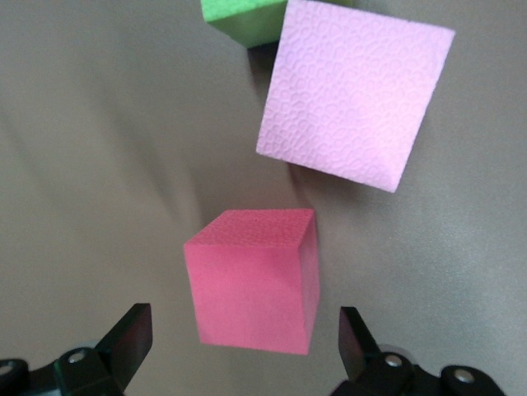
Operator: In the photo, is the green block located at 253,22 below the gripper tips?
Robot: No.
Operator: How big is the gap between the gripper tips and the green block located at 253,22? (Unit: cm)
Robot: 14.4 centimeters.
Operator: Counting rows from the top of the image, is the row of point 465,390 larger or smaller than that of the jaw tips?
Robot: Larger.
